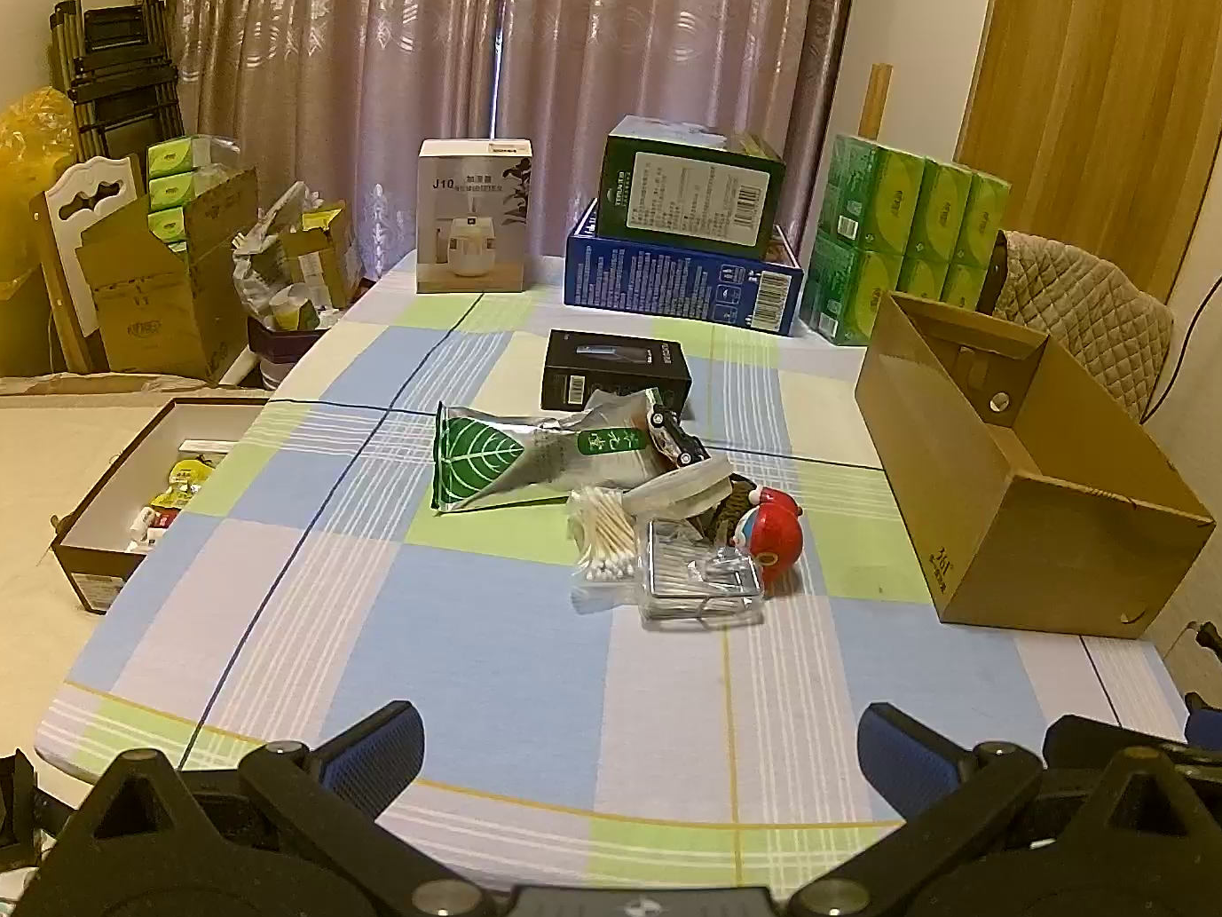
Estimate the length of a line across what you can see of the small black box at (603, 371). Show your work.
Actual span ≈ 12.8 cm
Edges: (544, 369), (690, 375)
Apparent span = √((690 − 544)² + (375 − 369)²) = 146 px
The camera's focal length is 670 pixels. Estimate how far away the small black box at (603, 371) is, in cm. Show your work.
Depth = focal length × actual span / apparent span = 670 × 12.8 / 146 = 58.7 cm
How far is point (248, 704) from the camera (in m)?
0.32
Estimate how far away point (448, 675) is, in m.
0.36
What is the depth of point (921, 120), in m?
0.85
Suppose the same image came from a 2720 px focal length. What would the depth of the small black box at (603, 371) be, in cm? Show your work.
Depth = focal length × actual span / apparent span = 2720 × 12.8 / 146 = 238.5 cm
